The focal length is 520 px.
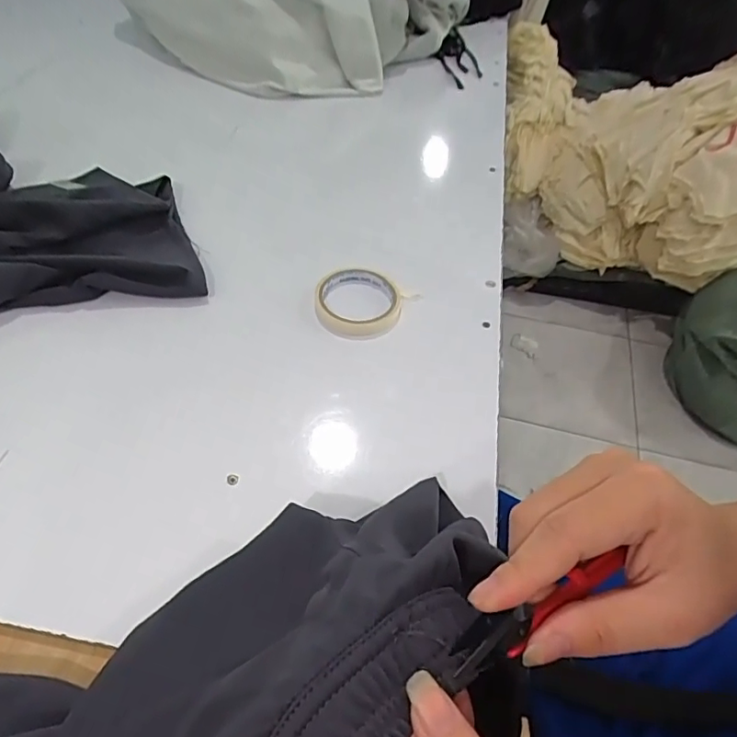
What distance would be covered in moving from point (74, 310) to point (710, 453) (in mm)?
1472

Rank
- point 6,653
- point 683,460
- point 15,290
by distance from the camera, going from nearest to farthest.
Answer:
point 6,653
point 15,290
point 683,460

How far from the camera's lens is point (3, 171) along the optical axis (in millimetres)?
638

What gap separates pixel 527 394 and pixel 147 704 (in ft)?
4.21

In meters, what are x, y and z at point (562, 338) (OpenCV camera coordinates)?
(0.576, -0.089, 1.553)

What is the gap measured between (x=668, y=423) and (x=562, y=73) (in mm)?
1288

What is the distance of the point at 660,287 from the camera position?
158.3 cm

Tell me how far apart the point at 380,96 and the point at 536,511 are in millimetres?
888

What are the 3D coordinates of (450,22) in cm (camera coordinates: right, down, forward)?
(15.5, -65.2, 98.8)

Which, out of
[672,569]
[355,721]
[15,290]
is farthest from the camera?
[15,290]

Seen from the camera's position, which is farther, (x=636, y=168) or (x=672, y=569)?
(x=636, y=168)

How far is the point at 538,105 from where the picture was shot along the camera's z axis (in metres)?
1.68

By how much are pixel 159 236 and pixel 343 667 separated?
0.56 m

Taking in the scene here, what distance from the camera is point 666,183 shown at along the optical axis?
1357 millimetres

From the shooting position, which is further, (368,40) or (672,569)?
(368,40)

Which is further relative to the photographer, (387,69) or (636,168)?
(636,168)

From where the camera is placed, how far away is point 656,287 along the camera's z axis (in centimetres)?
158.8

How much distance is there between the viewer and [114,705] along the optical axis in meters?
0.26

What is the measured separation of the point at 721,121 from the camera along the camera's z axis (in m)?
1.33

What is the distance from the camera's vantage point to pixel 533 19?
164.0 centimetres

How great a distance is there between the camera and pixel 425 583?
21.8 cm

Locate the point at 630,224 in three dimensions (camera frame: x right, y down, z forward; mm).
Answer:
(725, -397, 1448)

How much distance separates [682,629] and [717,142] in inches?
58.94
